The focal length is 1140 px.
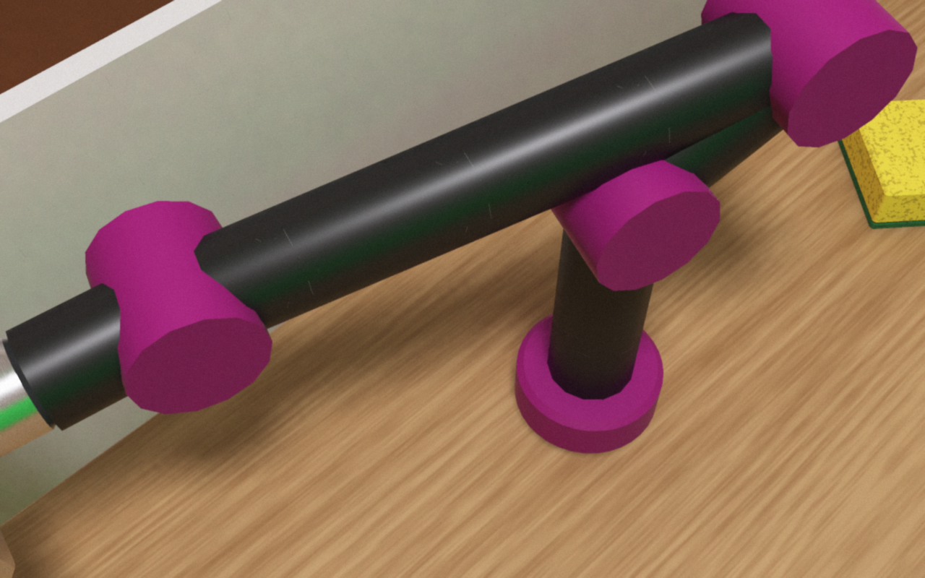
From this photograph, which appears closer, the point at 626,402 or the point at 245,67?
the point at 626,402

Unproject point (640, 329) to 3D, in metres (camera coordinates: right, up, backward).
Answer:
(0.098, -0.023, -0.631)

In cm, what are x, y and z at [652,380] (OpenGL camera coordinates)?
(11.3, -5.4, -67.7)

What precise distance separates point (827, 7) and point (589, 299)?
0.185 m

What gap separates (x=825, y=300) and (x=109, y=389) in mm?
471

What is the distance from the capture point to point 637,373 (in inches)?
26.76

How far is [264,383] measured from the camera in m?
0.715

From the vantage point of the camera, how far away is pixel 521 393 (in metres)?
0.683

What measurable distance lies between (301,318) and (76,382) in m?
0.259

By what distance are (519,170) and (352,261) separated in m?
0.085

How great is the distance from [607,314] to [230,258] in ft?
0.669

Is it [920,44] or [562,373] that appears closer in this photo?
[562,373]

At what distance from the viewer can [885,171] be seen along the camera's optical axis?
77.3 cm

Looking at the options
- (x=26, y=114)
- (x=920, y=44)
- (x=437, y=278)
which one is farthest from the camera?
(x=920, y=44)

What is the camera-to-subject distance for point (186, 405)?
527mm

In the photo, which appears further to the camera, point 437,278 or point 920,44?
point 920,44

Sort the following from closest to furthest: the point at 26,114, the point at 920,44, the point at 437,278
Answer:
the point at 26,114
the point at 437,278
the point at 920,44

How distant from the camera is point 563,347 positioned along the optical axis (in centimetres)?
64.3

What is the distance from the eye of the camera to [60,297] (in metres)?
0.773

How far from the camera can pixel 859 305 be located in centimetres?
75.4

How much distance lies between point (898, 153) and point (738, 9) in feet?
1.042

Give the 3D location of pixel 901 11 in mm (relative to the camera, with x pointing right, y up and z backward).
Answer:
(356, 226, -928)

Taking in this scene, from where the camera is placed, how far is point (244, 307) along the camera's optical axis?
505 millimetres
